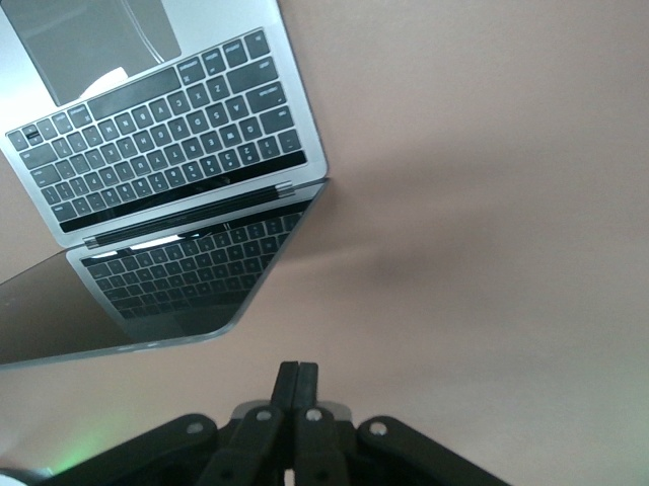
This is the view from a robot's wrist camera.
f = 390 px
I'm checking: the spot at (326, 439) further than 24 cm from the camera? No
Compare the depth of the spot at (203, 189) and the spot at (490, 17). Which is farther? The spot at (203, 189)
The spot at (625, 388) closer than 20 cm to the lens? No
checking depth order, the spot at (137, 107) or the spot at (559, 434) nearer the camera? The spot at (137, 107)
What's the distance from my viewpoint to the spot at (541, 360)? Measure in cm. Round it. 36 cm
